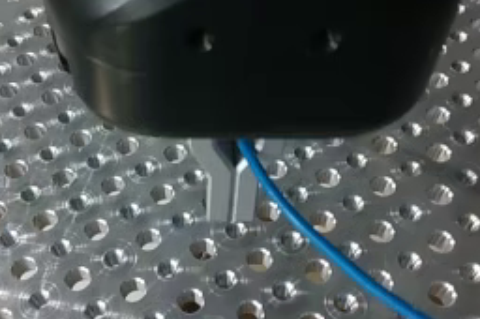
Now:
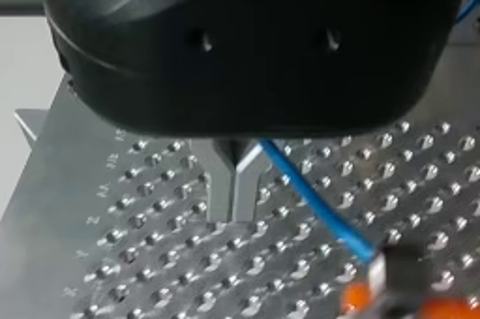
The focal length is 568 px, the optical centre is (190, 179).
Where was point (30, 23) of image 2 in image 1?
out of view
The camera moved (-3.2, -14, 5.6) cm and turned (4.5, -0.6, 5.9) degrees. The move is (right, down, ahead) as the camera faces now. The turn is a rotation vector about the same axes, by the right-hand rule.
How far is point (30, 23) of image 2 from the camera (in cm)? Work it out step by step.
Same point in image 1: out of view, so can't triangulate
Depth by eye ≈ 161.8 cm
